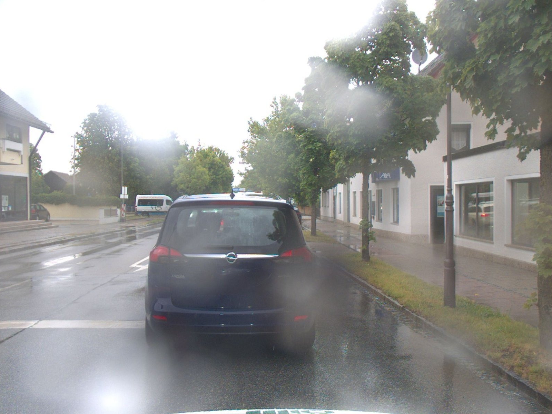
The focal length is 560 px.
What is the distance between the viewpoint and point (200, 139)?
260 ft

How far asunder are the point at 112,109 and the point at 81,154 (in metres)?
5.49

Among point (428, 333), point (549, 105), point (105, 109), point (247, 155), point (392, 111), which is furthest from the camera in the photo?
point (105, 109)

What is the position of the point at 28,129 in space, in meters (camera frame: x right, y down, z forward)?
(-15.93, -4.74, 35.43)

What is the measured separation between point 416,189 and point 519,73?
61.3 ft

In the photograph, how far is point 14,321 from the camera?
23.8ft

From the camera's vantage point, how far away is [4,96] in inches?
1412

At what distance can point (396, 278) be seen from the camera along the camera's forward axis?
1142 cm

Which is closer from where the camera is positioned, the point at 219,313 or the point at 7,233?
the point at 219,313

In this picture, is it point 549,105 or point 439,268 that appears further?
point 439,268

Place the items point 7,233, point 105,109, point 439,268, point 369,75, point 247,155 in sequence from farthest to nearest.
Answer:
point 105,109 > point 247,155 > point 7,233 > point 439,268 > point 369,75

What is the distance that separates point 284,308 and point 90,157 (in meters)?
51.9

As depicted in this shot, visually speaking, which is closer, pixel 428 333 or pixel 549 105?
pixel 549 105

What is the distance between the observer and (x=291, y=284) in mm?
5337

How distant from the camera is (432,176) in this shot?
23.2 metres

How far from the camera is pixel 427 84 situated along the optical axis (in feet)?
46.1

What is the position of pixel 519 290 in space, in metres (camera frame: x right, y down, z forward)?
(4.36, 1.43, 10.10)

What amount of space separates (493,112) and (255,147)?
5153 centimetres

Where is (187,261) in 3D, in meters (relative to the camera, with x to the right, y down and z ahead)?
(-0.85, 0.50, 5.33)

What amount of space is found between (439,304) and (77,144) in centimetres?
5065

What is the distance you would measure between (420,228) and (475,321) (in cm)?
1659

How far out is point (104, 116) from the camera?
5368 centimetres

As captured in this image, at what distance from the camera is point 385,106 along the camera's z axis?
15.1 metres
